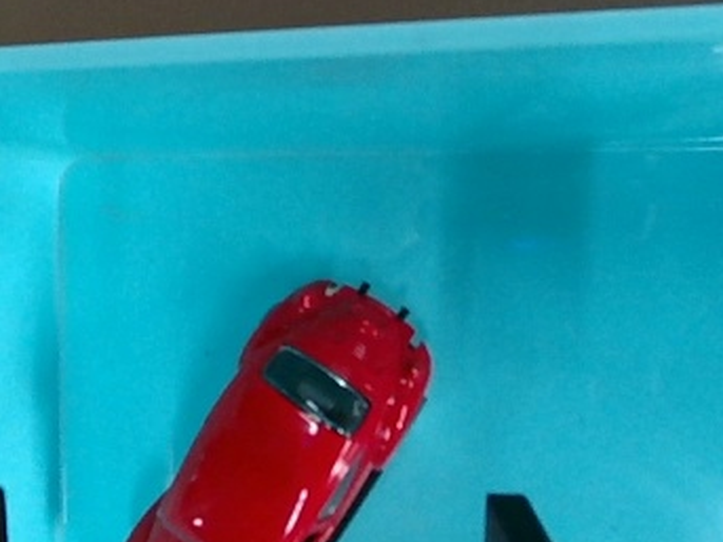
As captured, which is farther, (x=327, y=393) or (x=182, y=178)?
(x=182, y=178)

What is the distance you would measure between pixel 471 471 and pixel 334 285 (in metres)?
0.063

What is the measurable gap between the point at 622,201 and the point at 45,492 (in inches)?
7.26

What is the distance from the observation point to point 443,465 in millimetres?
225

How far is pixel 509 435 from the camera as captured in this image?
221 millimetres

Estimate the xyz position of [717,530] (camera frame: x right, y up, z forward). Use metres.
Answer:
(0.088, -0.064, 0.213)

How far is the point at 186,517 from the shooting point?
19.4cm

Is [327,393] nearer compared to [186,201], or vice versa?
[327,393]

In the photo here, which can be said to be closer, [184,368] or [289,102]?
[289,102]

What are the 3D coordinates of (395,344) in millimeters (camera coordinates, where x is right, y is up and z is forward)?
(8, -18, 201)

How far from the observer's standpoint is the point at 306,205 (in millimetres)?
229

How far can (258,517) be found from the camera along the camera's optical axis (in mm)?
191

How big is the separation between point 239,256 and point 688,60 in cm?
14.1

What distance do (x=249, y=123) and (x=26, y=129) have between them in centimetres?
5.8

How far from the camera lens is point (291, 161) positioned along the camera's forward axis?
0.229 metres

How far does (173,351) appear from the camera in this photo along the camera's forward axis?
9.44 inches

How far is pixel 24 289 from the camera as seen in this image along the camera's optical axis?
0.231m

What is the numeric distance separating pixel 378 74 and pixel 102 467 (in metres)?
0.166

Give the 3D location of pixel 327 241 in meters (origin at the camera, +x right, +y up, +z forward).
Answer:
(-0.010, 0.008, 0.228)

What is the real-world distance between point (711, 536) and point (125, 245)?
0.176 metres

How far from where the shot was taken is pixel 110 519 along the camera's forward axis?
248 mm
